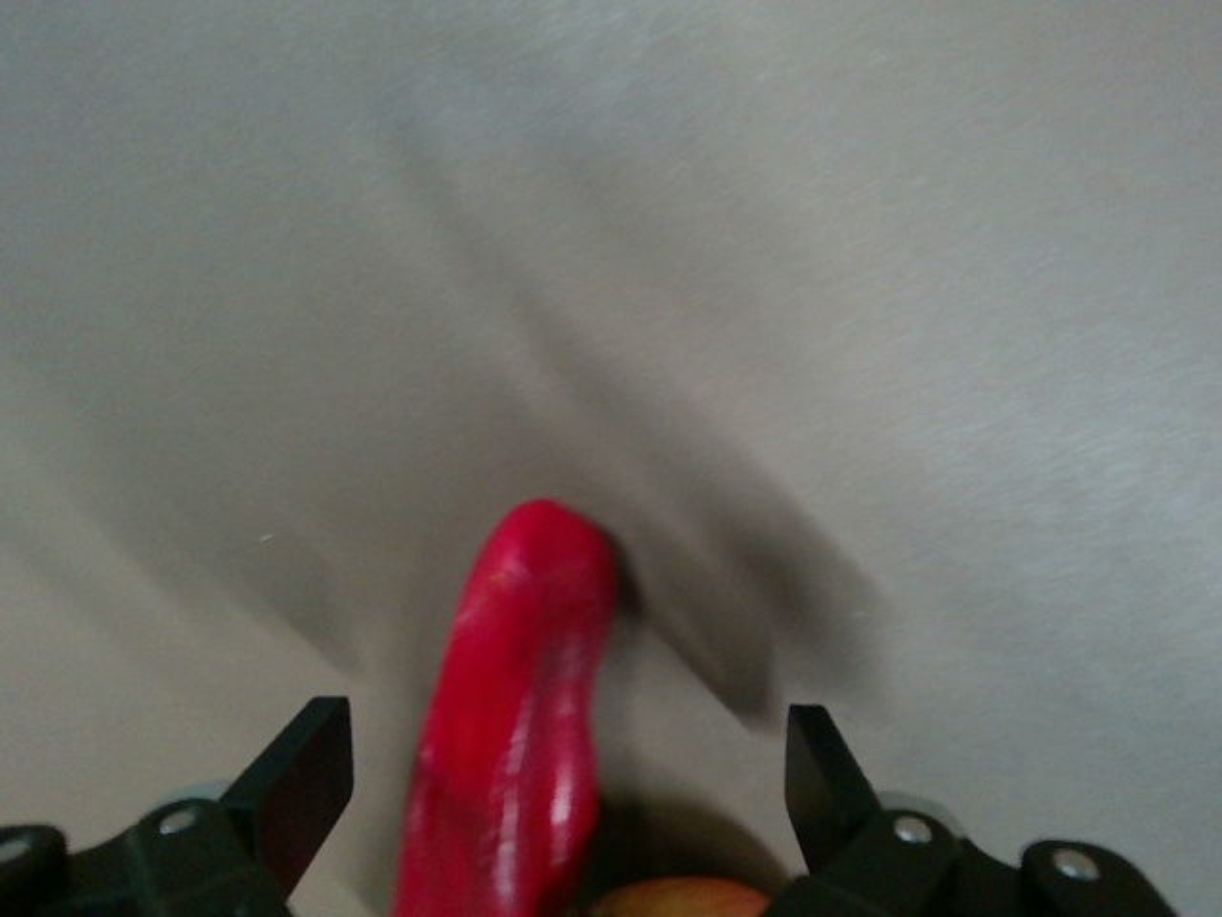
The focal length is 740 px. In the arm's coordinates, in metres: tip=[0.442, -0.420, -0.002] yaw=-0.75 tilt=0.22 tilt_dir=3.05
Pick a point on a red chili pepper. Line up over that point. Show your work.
Red chili pepper: at (512, 734)
Spot straight below the gripper: (570, 746)
Offset right in the picture ≈ -0.003 m
Offset up in the picture ≈ 0.021 m
Picture right, in the arm's axes = (cos(yaw), sin(yaw)) = (cos(-0.75), sin(-0.75)) = (0.732, -0.682)
Picture up, in the arm's axes = (-sin(yaw), cos(yaw)) = (0.682, 0.732)
Move = offset right · picture right + offset up · picture up = -0.003 · (0.732, -0.682) + 0.021 · (0.682, 0.732) = (0.012, 0.017) m
Goal = tip + move = (0.442, -0.420) + (0.012, 0.017) = (0.454, -0.403) m
Length of the move = √(0.012² + 0.017²) = 0.021 m
Lined up before the move (within 0.02 m)? 0.021 ≥ 0.02, so no
